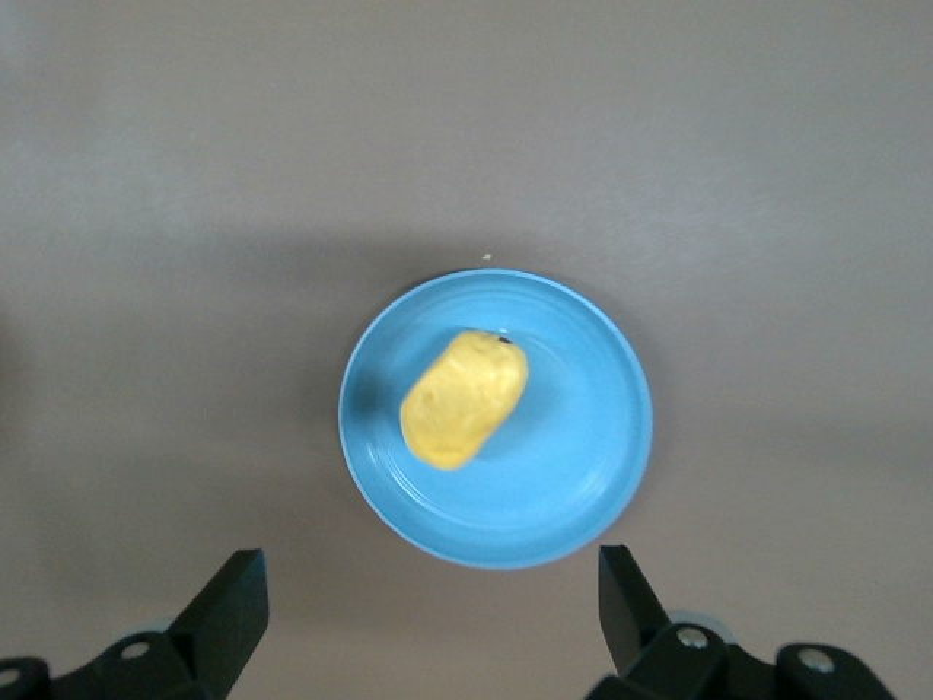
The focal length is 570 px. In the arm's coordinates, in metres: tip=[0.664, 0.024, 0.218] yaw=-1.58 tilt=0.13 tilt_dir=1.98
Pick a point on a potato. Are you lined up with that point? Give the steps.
Potato: at (468, 393)
Going straight down, the gripper lands at: (485, 402)
Gap right in the image ≈ -0.010 m
Gap up in the image ≈ 0.006 m
Image right, in the arm's axes = (cos(yaw), sin(yaw)) = (cos(-1.58), sin(-1.58)) = (-0.009, -1.000)
Image up, in the arm's axes = (-sin(yaw), cos(yaw)) = (1.000, -0.009)
Move = gap right × image right + gap up × image up = -0.010 × (-0.009, -1.000) + 0.006 × (1.000, -0.009) = (0.006, 0.010) m
Goal = tip + move = (0.664, 0.024) + (0.006, 0.010) = (0.670, 0.034) m
Distance to move = √(0.006² + 0.010²) = 0.012 m
Lined up (within 0.02 m)? 0.012 < 0.02, so yes
